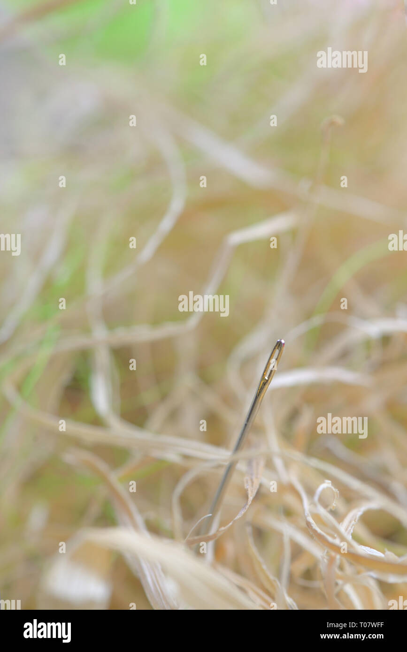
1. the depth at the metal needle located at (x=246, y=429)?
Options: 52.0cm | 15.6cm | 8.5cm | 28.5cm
15.6cm
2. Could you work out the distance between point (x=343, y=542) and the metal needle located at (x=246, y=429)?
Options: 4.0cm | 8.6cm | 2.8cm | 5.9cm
2.8cm
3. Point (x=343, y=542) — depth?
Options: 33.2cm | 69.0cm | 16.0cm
16.0cm
